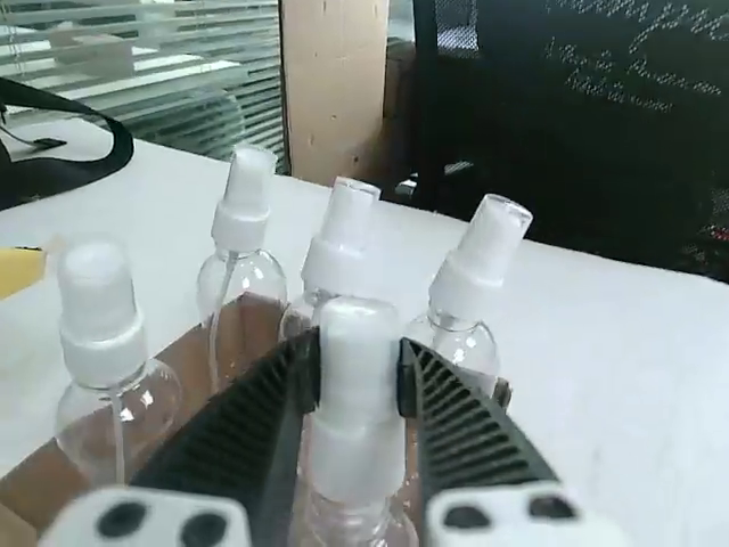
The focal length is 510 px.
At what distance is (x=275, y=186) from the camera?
23.10 inches

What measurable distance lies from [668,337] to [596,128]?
0.806 ft

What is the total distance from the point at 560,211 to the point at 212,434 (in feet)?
1.915

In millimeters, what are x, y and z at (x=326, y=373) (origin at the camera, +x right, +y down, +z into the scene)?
(-12, 25, 132)

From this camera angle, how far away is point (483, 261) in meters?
0.192

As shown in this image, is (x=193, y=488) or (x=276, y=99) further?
(x=276, y=99)

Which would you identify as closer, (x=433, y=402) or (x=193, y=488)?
(x=193, y=488)

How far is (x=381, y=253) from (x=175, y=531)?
0.413 metres

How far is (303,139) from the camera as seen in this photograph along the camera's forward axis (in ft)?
3.947

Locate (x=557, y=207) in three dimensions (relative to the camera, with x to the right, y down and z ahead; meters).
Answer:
(0.217, -0.078, 0.610)

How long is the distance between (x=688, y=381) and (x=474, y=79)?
387 millimetres

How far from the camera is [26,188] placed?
506 mm

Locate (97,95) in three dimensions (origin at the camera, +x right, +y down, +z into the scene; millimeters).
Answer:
(-442, -286, 824)

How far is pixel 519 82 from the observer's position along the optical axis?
1.830 ft

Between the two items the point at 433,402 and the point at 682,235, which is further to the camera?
the point at 682,235

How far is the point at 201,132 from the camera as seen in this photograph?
1.031 meters

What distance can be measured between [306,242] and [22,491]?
31.8cm

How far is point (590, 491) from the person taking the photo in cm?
27.7

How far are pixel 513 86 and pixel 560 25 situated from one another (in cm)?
7.6

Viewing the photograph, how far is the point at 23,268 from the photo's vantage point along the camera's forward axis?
0.681ft

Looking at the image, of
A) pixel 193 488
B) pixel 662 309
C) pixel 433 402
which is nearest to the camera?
pixel 193 488

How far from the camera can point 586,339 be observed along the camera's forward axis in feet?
1.279

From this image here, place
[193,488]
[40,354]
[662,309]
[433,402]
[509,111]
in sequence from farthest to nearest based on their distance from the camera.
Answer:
[509,111] → [662,309] → [40,354] → [433,402] → [193,488]
